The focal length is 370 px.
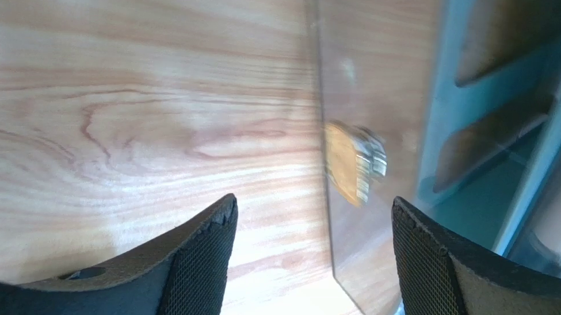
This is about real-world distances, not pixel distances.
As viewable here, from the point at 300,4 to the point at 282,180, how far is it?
0.311ft

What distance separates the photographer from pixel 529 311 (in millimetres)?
51

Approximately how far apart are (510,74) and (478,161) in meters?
0.086

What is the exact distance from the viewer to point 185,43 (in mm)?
140

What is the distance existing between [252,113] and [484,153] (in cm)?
24.8

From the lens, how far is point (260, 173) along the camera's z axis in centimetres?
19.7

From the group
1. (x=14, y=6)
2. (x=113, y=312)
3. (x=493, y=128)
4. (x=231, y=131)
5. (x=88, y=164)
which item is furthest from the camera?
(x=493, y=128)

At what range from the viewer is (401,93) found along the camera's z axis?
22.3 centimetres

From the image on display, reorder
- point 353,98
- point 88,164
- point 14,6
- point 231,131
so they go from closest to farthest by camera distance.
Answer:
point 14,6
point 88,164
point 231,131
point 353,98

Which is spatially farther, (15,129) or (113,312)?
(15,129)

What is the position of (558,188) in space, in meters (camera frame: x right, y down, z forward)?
(0.148, 0.017, 0.184)

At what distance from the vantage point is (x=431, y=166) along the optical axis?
291 millimetres

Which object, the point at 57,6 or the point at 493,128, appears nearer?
the point at 57,6

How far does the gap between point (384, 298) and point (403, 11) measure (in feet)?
1.089

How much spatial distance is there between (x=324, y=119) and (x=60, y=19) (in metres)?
0.124

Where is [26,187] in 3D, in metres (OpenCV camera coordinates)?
(-0.089, 0.011, 0.139)

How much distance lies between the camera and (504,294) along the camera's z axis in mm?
58

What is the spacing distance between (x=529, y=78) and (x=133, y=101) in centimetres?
29.7

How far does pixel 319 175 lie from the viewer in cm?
22.5

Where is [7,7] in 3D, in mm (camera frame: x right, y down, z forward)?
(-75, -41, 110)

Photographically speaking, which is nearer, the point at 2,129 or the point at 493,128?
the point at 2,129

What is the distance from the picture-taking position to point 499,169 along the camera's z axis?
1.098ft

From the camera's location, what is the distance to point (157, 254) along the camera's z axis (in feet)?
0.298
